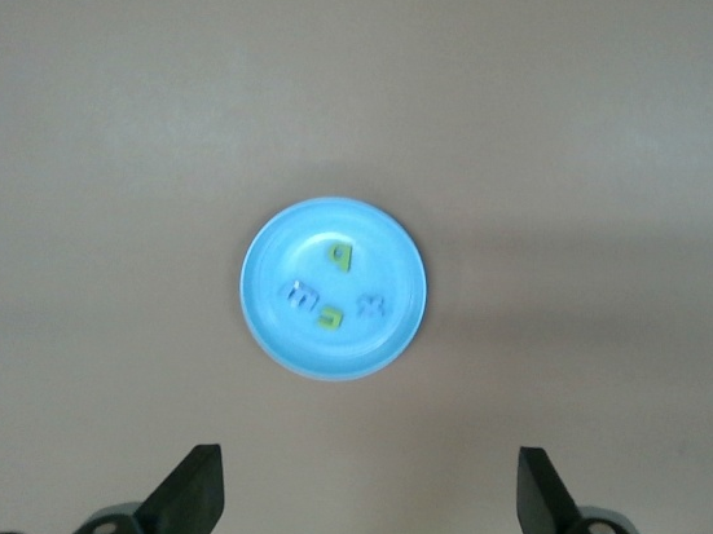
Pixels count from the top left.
Up/down (gripper camera) from the tool axis to the small green letter located at (340,251)	Up.
fingertips → the blue plate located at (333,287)	41 cm.
the small green letter located at (340,251) sideways distance from gripper	Left 6 cm.
forward TCP travel left to the small green letter located at (340,251)	40 cm.
